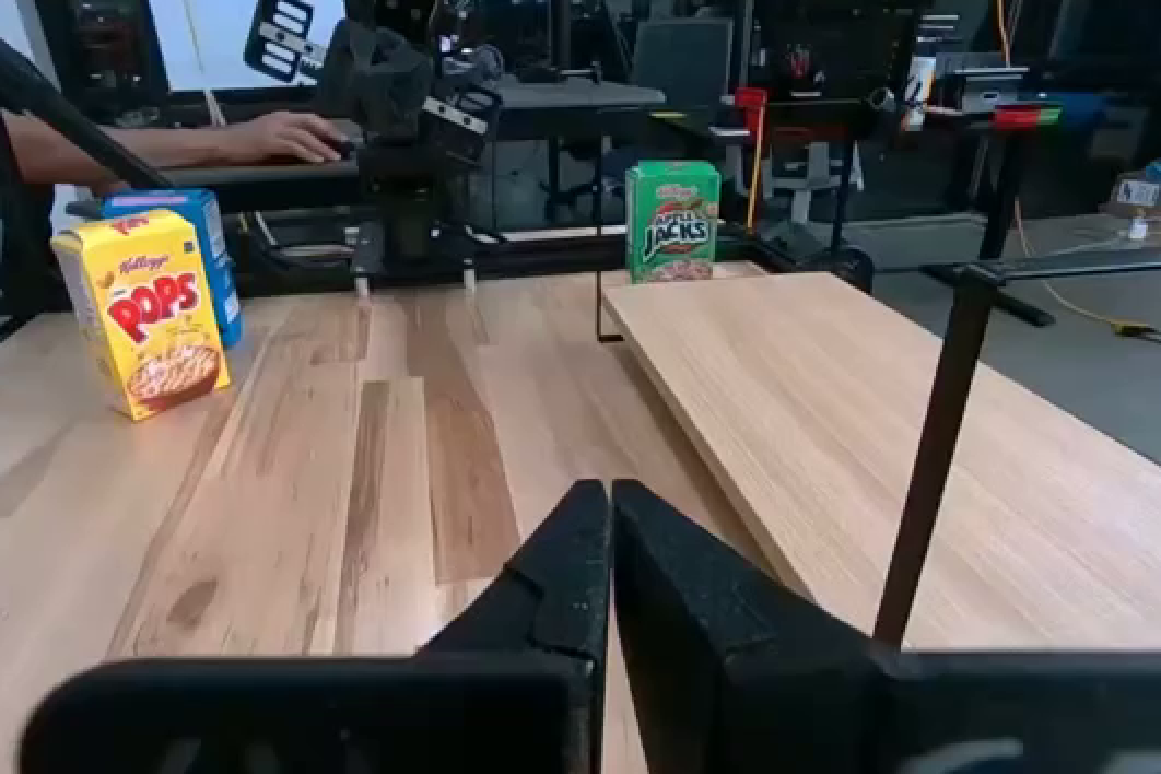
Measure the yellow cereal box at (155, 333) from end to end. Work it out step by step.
Actual size ≈ 12.7 cm
Opposite edges: (117, 218), (178, 401)
Size in pixels = sqrt((178 - 117)^2 + (401 - 218)^2) = 193 px
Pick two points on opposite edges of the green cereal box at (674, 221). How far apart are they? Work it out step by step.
Actual size ≈ 7.7 cm
Opposite edges: (628, 221), (716, 221)
Size in pixels = 716 - 628 = 88 px
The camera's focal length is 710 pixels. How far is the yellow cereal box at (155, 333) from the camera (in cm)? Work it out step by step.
Distance = focal length * actual size / size in pixels = 710 * 12.7 / 193 = 46.7 cm
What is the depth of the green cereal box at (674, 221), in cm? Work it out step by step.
Distance = focal length * actual size / size in pixels = 710 * 7.7 / 88 = 62.1 cm
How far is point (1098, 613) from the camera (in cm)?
24.4
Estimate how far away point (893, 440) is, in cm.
35.2
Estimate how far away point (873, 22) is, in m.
2.268
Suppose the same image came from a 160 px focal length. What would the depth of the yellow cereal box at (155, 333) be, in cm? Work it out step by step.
Distance = focal length * actual size / size in pixels = 160 * 12.7 / 193 = 10.5 cm
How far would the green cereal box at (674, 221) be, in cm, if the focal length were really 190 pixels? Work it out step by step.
Distance = focal length * actual size / size in pixels = 190 * 7.7 / 88 = 16.6 cm
